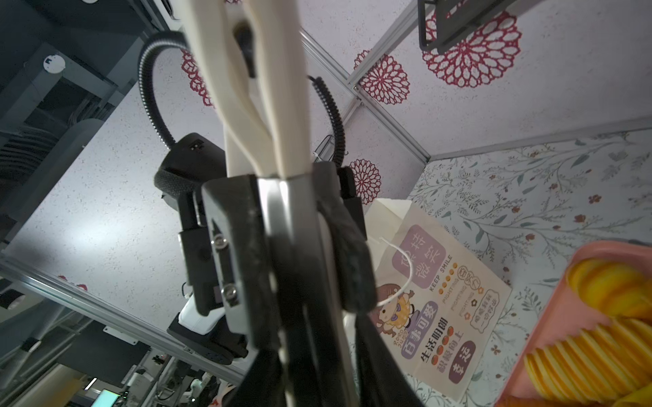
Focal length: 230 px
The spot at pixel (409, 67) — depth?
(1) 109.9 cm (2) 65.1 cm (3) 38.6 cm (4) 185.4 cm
2
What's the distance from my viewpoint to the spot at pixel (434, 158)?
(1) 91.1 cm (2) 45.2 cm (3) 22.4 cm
1
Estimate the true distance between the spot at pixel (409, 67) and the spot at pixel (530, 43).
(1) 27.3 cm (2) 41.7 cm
1
